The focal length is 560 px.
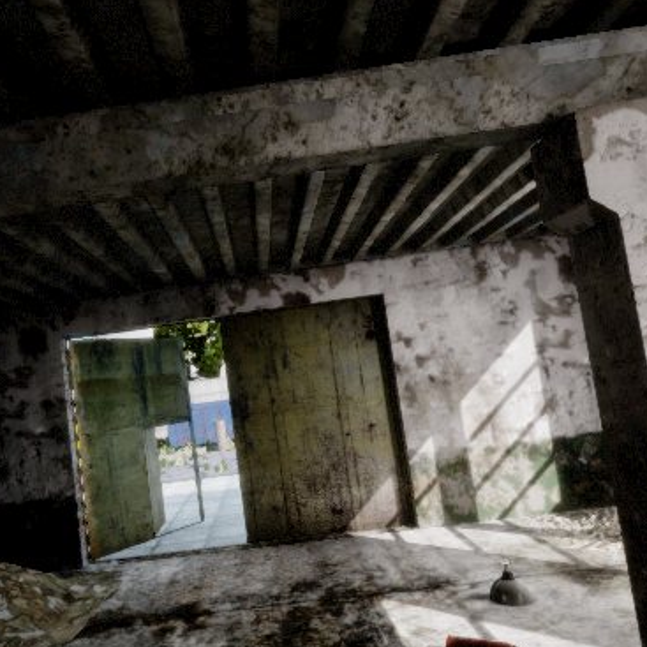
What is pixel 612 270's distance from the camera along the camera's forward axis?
366 cm

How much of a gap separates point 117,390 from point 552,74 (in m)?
8.67

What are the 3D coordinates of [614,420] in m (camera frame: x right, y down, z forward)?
(1.76, 0.61, 3.82)

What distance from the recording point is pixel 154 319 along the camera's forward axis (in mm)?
9300

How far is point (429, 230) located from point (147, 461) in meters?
6.57

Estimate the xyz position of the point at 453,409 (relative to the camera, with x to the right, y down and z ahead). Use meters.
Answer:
(2.07, 1.44, 9.67)

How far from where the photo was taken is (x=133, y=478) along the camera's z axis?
10.00m

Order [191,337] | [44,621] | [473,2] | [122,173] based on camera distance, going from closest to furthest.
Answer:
[122,173]
[473,2]
[44,621]
[191,337]

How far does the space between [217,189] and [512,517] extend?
7.25 metres

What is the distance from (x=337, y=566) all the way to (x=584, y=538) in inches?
132

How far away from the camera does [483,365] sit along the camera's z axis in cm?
981

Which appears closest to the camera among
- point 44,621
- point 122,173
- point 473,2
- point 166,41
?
point 166,41

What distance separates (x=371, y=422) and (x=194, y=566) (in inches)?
147

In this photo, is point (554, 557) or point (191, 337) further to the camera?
point (191, 337)

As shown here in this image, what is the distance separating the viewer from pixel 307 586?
23.5 ft

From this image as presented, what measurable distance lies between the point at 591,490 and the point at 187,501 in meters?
9.18

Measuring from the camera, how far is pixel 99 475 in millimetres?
9429

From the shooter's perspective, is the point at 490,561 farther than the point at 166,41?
Yes

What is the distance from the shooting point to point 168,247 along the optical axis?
762cm

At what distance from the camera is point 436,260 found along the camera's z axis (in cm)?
993

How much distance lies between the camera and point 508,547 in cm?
811

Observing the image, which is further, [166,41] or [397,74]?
[397,74]

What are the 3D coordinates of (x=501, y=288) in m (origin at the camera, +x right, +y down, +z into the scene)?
(2.86, -0.56, 9.99)
